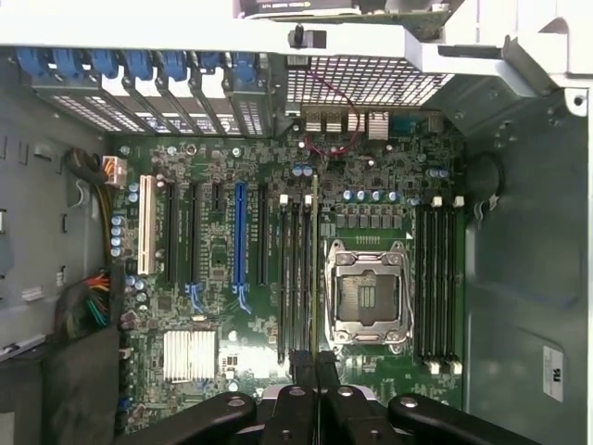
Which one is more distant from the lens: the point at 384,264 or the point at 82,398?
The point at 384,264
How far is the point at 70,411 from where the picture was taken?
Roughly 9.2 inches
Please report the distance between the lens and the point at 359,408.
Roughly 3.6 inches
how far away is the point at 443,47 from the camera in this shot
Roughly 8.0 inches
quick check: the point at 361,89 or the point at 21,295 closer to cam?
The point at 21,295
